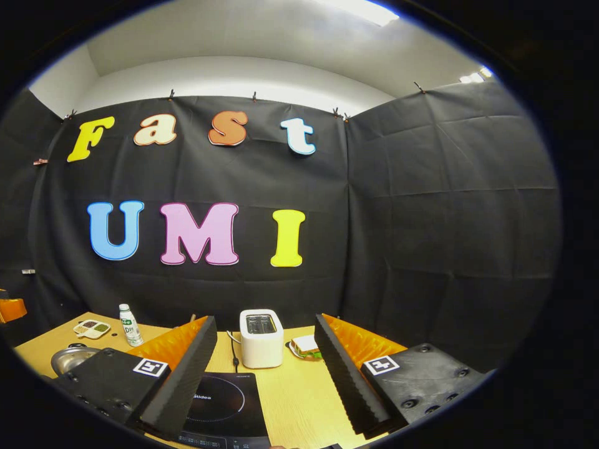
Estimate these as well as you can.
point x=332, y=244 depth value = 115.4 centimetres.
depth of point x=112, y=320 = 51.1 centimetres.
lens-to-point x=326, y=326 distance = 12.2 centimetres.
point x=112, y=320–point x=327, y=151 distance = 164.9 centimetres.
